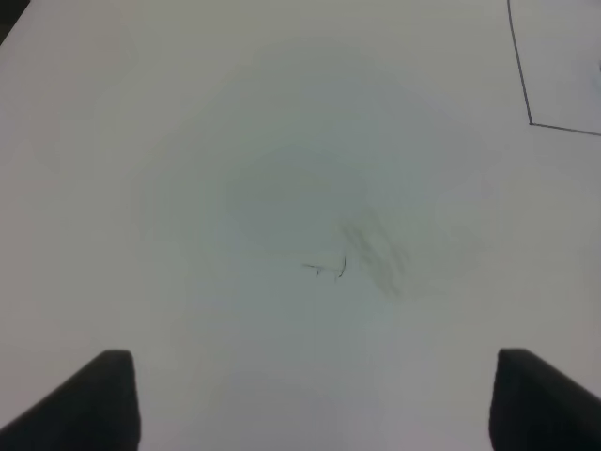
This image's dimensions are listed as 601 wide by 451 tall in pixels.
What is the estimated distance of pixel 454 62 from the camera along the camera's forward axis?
0.566m

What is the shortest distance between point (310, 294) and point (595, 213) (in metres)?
0.246

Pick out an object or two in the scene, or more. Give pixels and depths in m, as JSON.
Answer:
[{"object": "scuff", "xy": [377, 254], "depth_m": 0.408}]

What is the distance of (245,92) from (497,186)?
227 mm

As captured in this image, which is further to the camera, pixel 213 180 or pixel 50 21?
pixel 50 21

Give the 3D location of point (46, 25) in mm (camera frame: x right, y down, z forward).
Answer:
(-228, -177, 521)

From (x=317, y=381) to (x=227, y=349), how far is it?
0.191ft

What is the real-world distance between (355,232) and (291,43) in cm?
23.0

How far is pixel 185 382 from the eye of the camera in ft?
1.098

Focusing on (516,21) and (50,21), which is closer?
(50,21)

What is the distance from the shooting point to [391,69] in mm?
548

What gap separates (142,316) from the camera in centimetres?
35.9

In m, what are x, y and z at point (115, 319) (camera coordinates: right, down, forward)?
(-0.113, 0.060, 0.355)

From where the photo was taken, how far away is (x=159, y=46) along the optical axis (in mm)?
525

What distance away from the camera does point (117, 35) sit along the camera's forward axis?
527mm

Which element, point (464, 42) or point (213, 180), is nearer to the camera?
point (213, 180)

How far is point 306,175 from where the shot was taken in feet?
1.475

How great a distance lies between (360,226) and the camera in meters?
0.422
